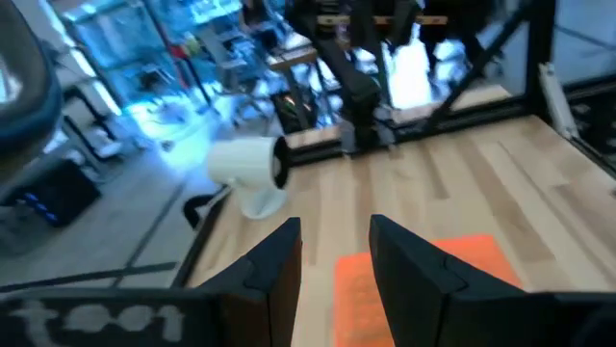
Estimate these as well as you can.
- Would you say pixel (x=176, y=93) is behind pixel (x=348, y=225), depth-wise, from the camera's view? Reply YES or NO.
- YES
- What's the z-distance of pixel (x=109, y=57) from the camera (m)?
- Close to 4.16 m.
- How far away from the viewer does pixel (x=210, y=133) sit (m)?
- That's 3.57 m.
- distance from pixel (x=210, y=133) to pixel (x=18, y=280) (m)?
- 2.07 m or so.
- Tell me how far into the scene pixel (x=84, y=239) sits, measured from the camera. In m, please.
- 2.50 m, roughly.
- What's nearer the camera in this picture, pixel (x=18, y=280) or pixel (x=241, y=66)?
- That's pixel (x=18, y=280).
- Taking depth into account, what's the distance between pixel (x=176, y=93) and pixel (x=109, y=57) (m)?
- My estimate is 0.98 m.
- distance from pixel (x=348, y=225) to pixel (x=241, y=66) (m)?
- 3.26 m or so.
